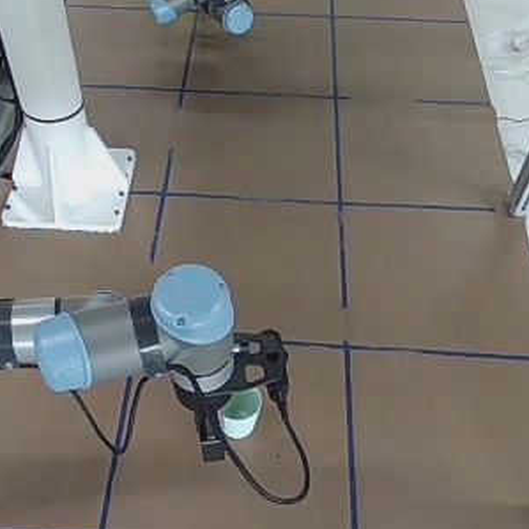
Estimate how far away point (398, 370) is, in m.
1.212
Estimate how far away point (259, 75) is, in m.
1.769
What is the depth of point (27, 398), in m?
1.172
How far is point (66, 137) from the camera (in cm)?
130.9
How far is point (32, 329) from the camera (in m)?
0.731
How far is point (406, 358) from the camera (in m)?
1.228
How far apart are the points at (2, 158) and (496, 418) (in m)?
1.133
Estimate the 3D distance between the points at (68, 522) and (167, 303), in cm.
56.7
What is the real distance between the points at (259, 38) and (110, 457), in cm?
135.4
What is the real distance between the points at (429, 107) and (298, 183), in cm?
47.0
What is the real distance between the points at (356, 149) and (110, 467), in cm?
97.9
